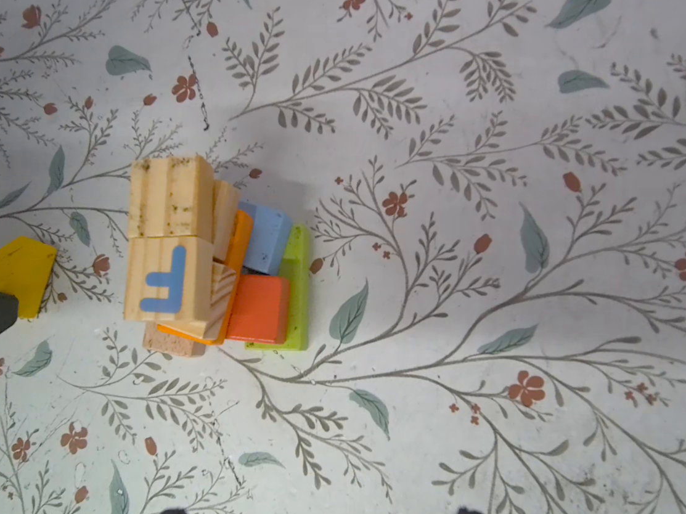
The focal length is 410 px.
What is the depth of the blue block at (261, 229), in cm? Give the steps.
Real size ≈ 2.9 cm
Endpoints: (252, 269), (267, 207)
Apparent size = √((267 - 252)² + (269 - 207)²) = 64 px
Depth = focal length × real size / apparent size = 410 × 2.9 / 64 = 18.6 cm
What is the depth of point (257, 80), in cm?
23.9
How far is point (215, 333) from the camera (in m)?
0.176
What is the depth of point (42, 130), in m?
0.263
